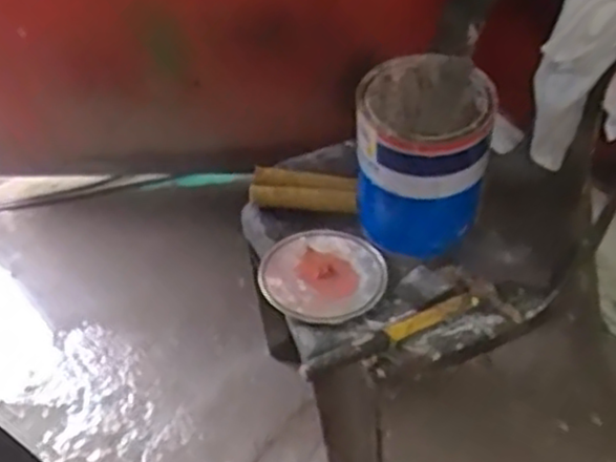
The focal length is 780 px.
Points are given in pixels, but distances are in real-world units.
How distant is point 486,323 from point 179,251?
0.804 m

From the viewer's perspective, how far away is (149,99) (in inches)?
59.02

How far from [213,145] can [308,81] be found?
0.215 meters

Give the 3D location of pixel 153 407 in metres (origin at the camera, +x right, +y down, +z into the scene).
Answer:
(-0.261, 0.300, 1.329)

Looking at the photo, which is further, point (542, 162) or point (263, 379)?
point (263, 379)

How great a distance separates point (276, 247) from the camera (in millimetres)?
982

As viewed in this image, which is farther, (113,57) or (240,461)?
(113,57)

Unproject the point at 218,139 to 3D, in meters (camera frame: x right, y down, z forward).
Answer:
(-0.167, -0.172, 1.462)

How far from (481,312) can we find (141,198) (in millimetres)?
926

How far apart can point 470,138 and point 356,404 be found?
1.156ft

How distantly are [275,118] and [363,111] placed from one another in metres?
0.555

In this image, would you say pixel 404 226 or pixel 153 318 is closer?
pixel 404 226

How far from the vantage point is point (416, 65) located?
971 millimetres

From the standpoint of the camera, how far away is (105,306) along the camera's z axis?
1535mm

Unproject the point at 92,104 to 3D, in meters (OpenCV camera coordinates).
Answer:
(-0.429, -0.253, 1.573)

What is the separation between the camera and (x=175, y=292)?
151.4cm

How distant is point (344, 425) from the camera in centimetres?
98.9

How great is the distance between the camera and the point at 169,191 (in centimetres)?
161.7

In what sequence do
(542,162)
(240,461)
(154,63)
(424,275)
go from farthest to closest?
(154,63) → (240,461) → (542,162) → (424,275)

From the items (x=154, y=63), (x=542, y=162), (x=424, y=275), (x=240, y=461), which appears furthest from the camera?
(x=154, y=63)

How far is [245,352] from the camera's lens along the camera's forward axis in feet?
4.678

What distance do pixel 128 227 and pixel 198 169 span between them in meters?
0.211

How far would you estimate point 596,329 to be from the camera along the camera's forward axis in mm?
1320
